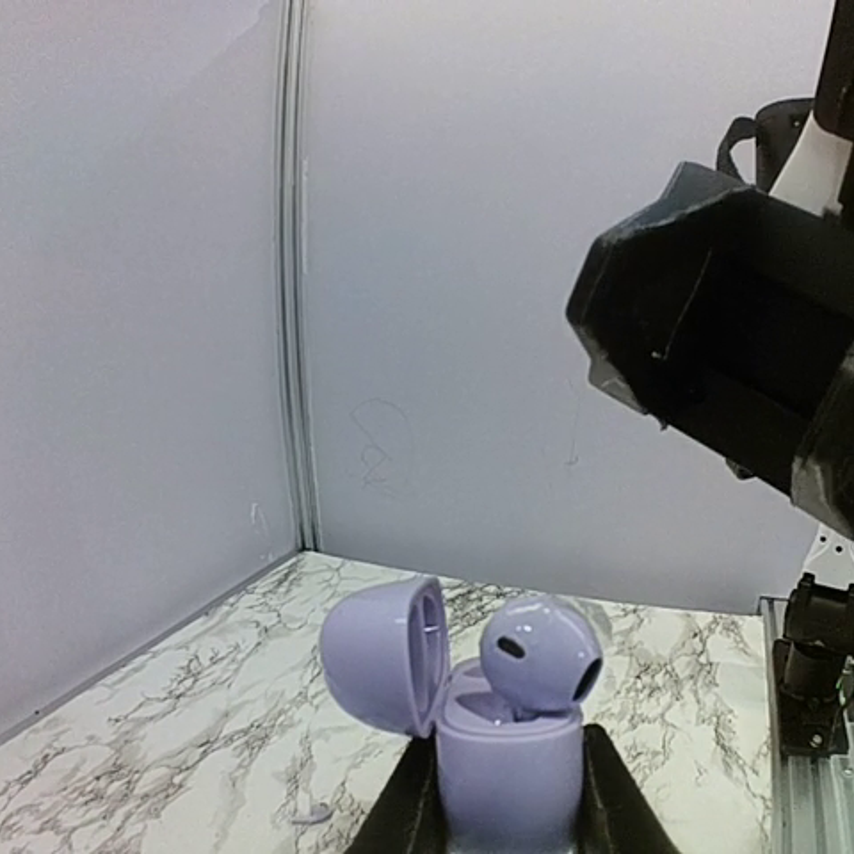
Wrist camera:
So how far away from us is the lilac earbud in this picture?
3.1 inches.
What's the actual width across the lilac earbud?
0.6 inches.
